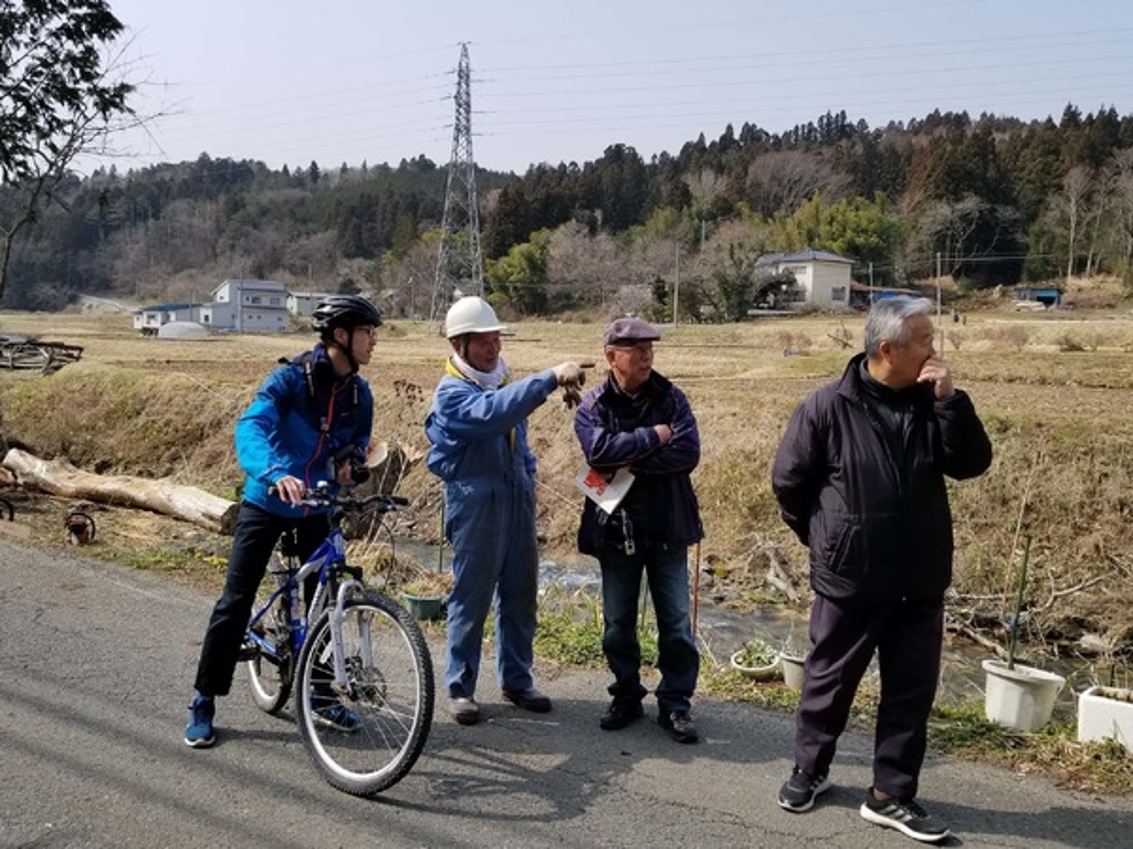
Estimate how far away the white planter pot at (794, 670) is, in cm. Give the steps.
Edge pixels: (792, 655), (790, 691)
Real size ≈ 18.4 cm
Size in pixels = √((792 − 790)² + (691 − 655)²) = 36 px
Focal length ≈ 1000 px
Depth = focal length × real size / size in pixels = 1000 × 18.4 / 36 = 511.1 cm
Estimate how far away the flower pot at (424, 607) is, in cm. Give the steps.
Edge pixels: (405, 605), (445, 609)
Real size ≈ 25.2 cm
Size in pixels = √((445 − 405)² + (609 − 605)²) = 40 px
Depth = focal length × real size / size in pixels = 1000 × 25.2 / 40 = 630.0 cm
